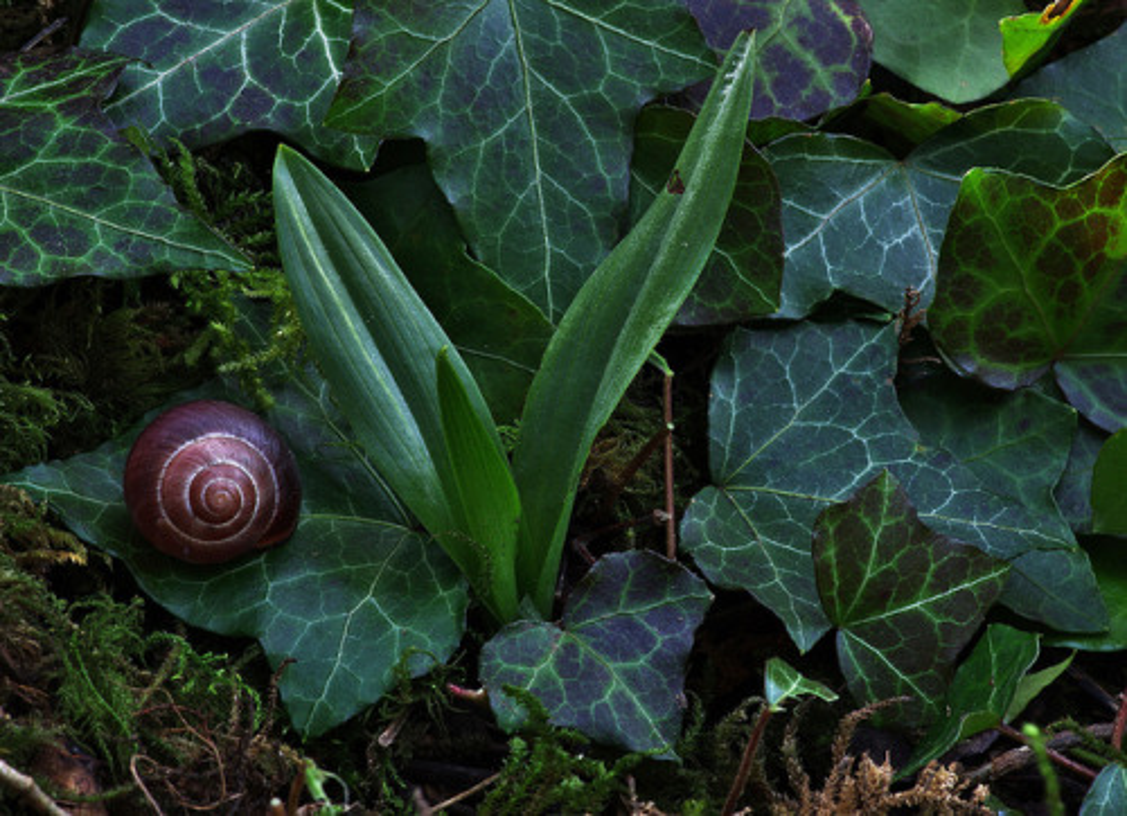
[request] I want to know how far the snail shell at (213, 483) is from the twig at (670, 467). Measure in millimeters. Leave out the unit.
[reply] 60
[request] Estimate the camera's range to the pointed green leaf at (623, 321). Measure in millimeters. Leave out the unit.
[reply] 199
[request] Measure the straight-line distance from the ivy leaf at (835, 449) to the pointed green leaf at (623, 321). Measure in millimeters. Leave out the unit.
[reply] 38
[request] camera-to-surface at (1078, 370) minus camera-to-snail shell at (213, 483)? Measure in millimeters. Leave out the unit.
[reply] 30
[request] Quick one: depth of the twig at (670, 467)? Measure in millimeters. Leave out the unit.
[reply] 219
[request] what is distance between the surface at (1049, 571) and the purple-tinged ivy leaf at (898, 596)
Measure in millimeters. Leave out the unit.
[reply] 25
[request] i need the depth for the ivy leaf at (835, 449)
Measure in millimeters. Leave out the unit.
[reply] 218
